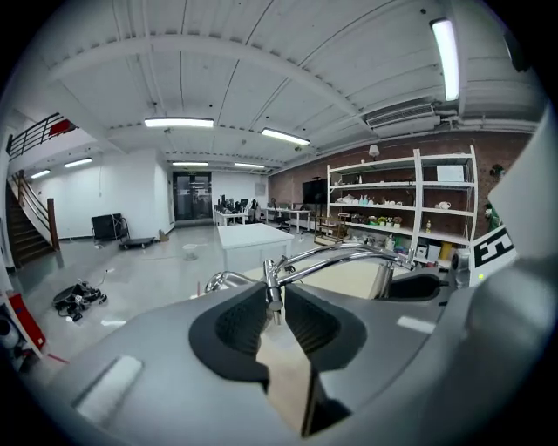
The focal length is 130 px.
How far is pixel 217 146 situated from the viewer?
3.862m

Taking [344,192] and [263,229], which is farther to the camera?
[344,192]

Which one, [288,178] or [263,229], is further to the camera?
[288,178]

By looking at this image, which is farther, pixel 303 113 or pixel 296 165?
pixel 296 165

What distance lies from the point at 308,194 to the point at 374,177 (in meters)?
2.115

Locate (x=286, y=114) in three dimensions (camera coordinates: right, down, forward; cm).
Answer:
(24.1, -227.6, 236.5)

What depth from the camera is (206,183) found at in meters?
5.039

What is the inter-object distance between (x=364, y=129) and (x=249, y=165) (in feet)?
13.216

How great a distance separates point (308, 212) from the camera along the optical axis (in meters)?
4.441

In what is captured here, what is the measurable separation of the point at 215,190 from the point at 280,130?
356.8cm

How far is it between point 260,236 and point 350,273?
2.567ft

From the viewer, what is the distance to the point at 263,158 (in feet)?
17.474

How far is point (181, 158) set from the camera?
3.976 m

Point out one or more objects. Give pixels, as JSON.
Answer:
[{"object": "white rack", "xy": [409, 206]}]

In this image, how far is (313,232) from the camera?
14.591 feet

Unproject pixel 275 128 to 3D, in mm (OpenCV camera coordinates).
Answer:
(-2, -2366, 2970)

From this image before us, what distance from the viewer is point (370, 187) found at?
255.7cm

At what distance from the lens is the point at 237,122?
259.9cm
